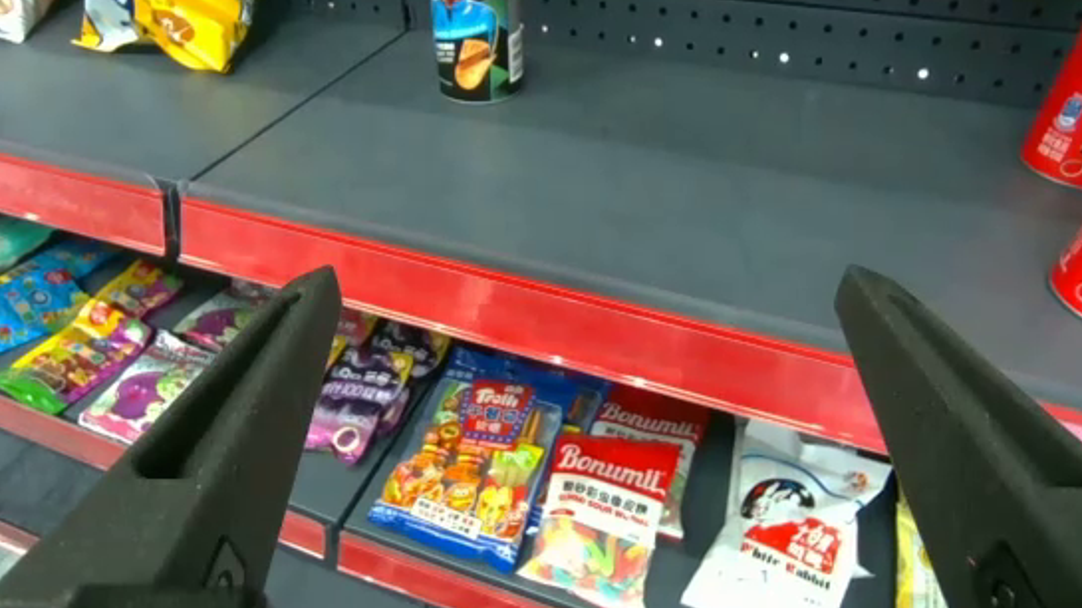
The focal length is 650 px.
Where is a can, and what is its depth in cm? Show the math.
Position in the image: (473, 22)
Edge pixels: (431, 28), (523, 28)
Apparent span = 523 - 431 = 92 px
True span ~ 6.2 cm
Distance = focal length * true span / apparent span = 650 * 6.2 / 92 = 43.8 cm
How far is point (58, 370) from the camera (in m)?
0.82
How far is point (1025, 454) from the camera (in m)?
0.08
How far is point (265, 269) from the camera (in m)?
0.38
